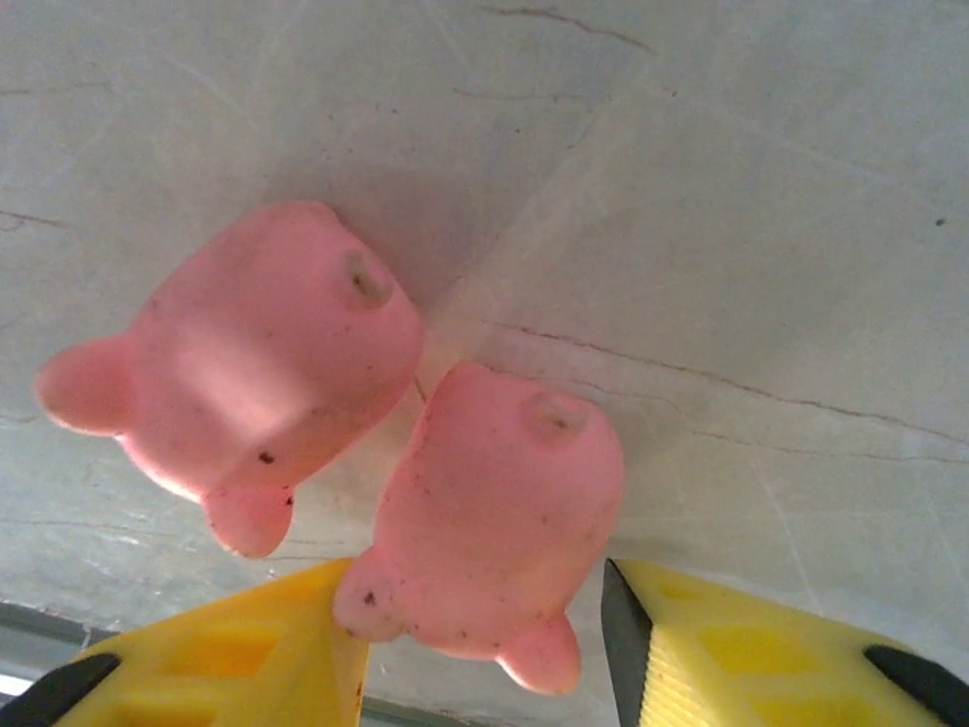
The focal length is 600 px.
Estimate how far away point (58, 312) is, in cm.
9.3
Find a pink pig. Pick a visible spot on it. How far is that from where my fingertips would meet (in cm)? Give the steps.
Where the fingertips would meet: at (487, 589), depth ≈ 9.3 cm
Pink pig: at (274, 349), depth ≈ 6.1 cm
Ahead = object depth - fingertip depth = 6.1 - 9.3 = -3.2 cm
Right of the fingertips ≈ -2.2 cm
Down from the fingertips ≈ -3.7 cm
Total distance = sqrt(ahead^2 + right^2 + down^2) = sqrt((-3.2)^2 + (-2.2)^2 + (-3.7)^2) = 5.4 cm
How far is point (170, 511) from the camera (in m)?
0.111
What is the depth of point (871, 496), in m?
0.088
